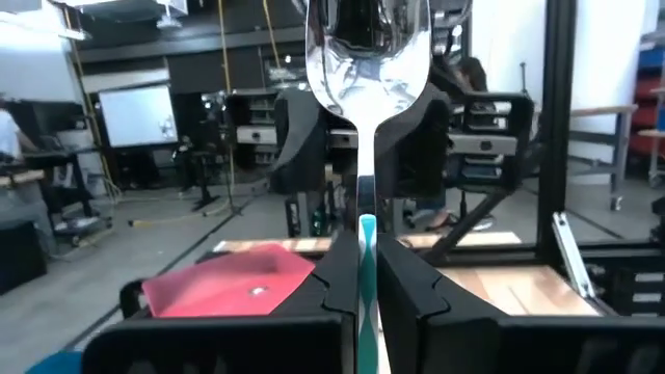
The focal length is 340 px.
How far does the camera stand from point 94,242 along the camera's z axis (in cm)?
356.9

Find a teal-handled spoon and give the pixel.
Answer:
(366, 84)

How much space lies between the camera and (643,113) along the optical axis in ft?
12.160

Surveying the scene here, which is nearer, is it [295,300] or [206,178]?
[295,300]

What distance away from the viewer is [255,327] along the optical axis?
0.115ft

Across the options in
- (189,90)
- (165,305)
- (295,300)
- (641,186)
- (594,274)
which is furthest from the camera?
(189,90)

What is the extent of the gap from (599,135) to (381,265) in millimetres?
4600

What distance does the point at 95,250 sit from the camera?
10.917 ft

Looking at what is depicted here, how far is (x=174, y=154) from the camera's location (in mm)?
4952

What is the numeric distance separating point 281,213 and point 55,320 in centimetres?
225.7

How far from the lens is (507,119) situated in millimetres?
192

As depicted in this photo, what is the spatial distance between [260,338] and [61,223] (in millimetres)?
4704

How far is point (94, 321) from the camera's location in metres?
2.099

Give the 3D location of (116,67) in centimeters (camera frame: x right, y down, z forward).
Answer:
(-311.2, -175.3, 473.3)

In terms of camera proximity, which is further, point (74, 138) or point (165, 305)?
point (74, 138)

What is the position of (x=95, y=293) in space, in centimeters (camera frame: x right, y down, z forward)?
(-177.5, 76.0, 245.5)

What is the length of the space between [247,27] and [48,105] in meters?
2.585

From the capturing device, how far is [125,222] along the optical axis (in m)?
4.178
